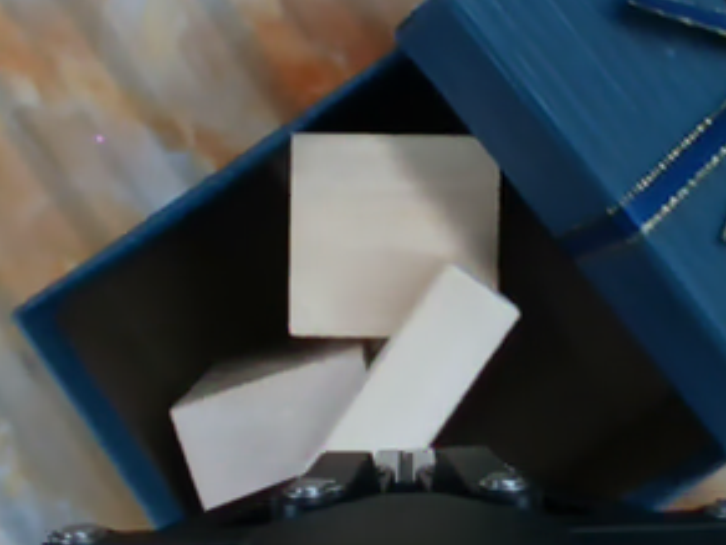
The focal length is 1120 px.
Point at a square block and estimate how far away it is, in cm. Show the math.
Pixel: (391, 192)
Edges: (292, 236), (496, 236)
Apparent size = 496 - 292 = 204 px
True size ≈ 5.9 cm
Distance = focal length · true size / apparent size = 1120 · 5.9 / 204 = 32.4 cm
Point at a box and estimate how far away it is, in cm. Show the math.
Pixel: (622, 103)
Edges: (400, 35), (722, 459)
Apparent size = √((722 - 400)² + (459 - 35)²) = 532 px
True size ≈ 14.8 cm
Distance = focal length · true size / apparent size = 1120 · 14.8 / 532 = 31.2 cm
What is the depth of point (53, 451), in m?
0.392
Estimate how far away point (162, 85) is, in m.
0.383
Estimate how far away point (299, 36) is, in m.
0.380
